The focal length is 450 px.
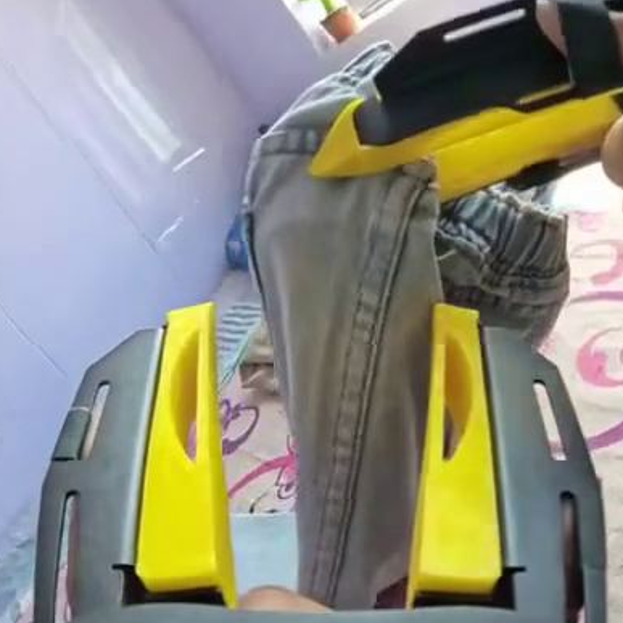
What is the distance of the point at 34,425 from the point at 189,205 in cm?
156.7

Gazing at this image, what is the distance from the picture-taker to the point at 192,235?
8.831 feet

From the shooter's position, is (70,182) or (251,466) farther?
(70,182)

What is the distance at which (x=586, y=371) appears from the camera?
3.060ft

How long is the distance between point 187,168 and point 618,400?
2550mm

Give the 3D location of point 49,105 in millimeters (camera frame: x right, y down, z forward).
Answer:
(-1458, -1127, 2108)

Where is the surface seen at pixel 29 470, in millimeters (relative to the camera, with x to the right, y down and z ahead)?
(-1564, 879, 2139)

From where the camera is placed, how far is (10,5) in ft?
6.113

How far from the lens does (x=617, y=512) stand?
0.652 meters

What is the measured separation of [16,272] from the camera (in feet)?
6.878

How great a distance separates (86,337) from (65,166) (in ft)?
3.111

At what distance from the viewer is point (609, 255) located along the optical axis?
1.136 m

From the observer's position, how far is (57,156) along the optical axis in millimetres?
2176

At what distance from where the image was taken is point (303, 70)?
7.773 feet

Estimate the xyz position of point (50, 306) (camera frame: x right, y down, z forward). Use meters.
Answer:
(-1.408, -0.024, 2.214)

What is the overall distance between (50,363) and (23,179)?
99.4 centimetres

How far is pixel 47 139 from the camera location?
2131 mm

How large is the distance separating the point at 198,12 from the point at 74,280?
1788mm

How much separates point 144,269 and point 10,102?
1.225 m

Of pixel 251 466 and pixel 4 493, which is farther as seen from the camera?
pixel 4 493
